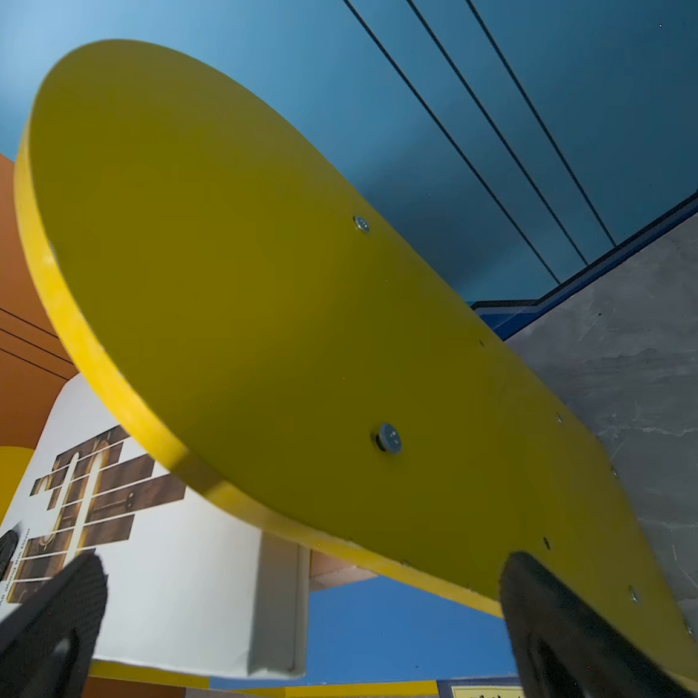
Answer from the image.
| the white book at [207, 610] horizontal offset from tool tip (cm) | 3 left |
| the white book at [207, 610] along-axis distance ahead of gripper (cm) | 2 |
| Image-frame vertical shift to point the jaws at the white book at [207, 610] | down |
